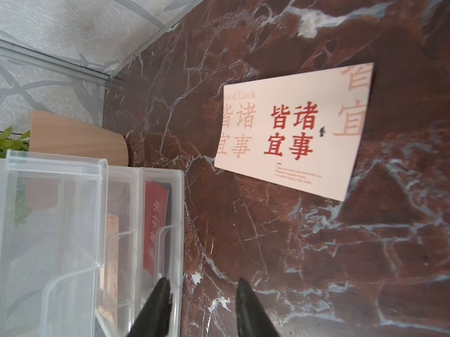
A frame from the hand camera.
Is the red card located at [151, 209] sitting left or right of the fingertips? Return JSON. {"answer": "left"}
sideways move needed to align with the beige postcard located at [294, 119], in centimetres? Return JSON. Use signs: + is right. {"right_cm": 8.4}
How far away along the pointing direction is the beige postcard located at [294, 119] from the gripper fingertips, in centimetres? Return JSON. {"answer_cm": 12.8}
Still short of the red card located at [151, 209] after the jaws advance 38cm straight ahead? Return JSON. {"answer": false}
